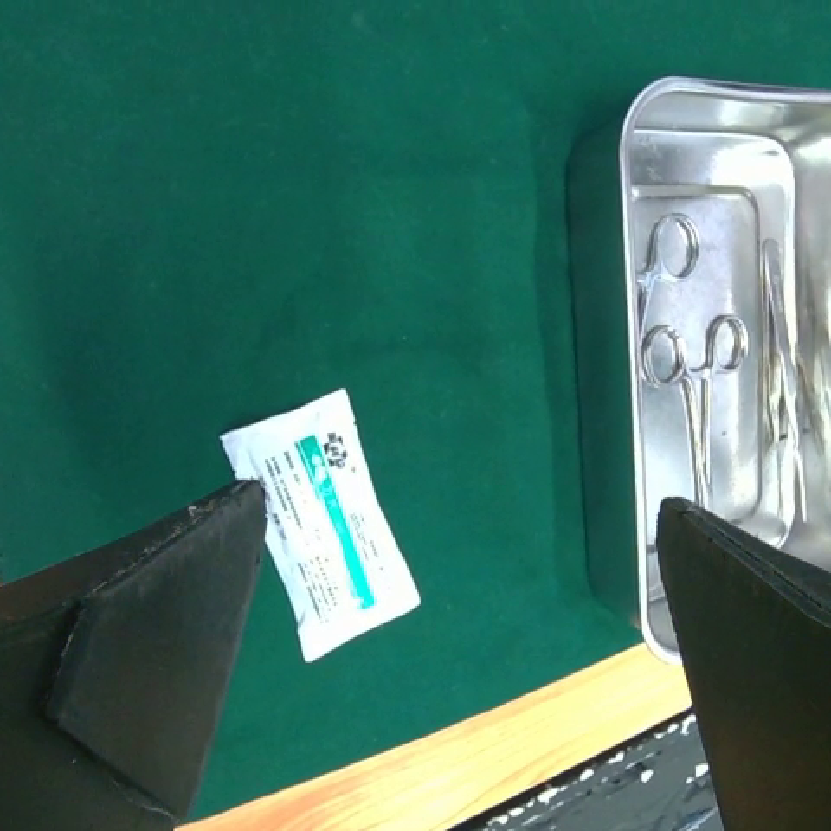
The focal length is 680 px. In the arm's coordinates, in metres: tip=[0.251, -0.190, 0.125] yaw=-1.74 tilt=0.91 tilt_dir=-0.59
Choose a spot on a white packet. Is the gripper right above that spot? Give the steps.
White packet: at (336, 554)
Going straight down, the gripper lands at: (319, 449)
Offset right in the image ≈ 0.007 m
Offset up in the image ≈ -0.040 m
Image right, in the arm's axes = (cos(yaw), sin(yaw)) = (cos(-1.74), sin(-1.74)) = (-0.168, -0.986)
Image up, in the arm's axes = (-sin(yaw), cos(yaw)) = (0.986, -0.168)
Move = offset right * image right + offset up * image up = 0.007 * (-0.168, -0.986) + (-0.040) * (0.986, -0.168) = (-0.041, 0.000) m
New position = tip + move = (0.251, -0.190) + (-0.041, 0.000) = (0.210, -0.190) m
Distance to move = sqrt((-0.041)^2 + 0.000^2) = 0.041 m
Lined up (within 0.02 m)? 0.041 >= 0.02, so no
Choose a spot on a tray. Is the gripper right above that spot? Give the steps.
Tray: at (764, 177)
Going straight down, the gripper lands at: (319, 449)
Offset right in the image ≈ 0.225 m
Offset up in the image ≈ 0.131 m
Image right, in the arm's axes = (cos(yaw), sin(yaw)) = (cos(-1.74), sin(-1.74)) = (-0.168, -0.986)
Image up, in the arm's axes = (-sin(yaw), cos(yaw)) = (0.986, -0.168)
Move = offset right * image right + offset up * image up = 0.225 * (-0.168, -0.986) + 0.131 * (0.986, -0.168) = (0.091, -0.244) m
New position = tip + move = (0.251, -0.190) + (0.091, -0.244) = (0.342, -0.434) m
Distance to move = sqrt(0.091^2 + (-0.244)^2) = 0.260 m
Lined up (within 0.02 m)? 0.260 >= 0.02, so no
